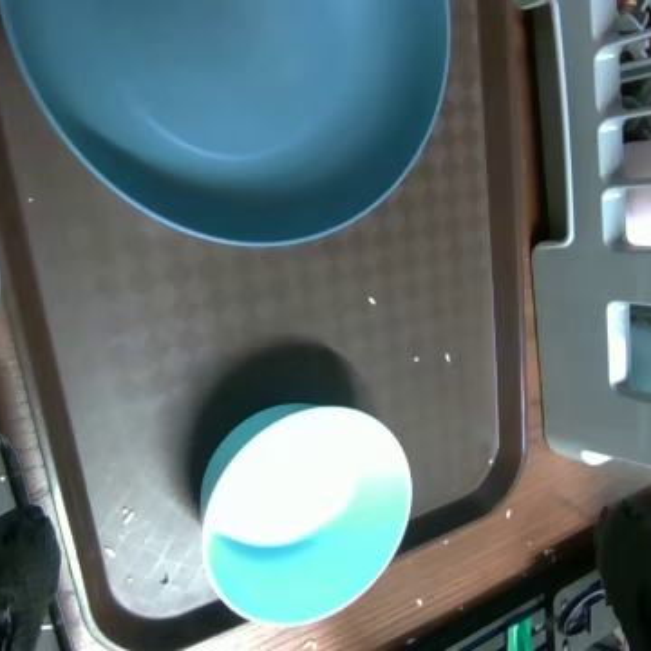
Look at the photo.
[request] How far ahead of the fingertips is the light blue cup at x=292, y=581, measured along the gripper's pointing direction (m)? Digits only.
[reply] 0.163
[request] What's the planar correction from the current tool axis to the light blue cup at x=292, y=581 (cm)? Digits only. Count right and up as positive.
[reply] [-1.7, -20.3]
